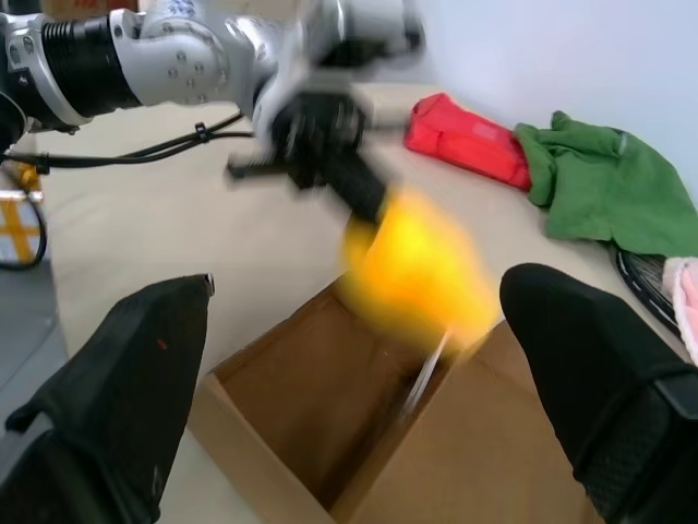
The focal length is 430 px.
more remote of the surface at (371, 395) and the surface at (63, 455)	the surface at (371, 395)
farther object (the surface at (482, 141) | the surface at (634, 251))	the surface at (482, 141)
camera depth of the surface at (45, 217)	368 mm
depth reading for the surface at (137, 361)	65 mm
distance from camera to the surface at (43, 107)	262 mm
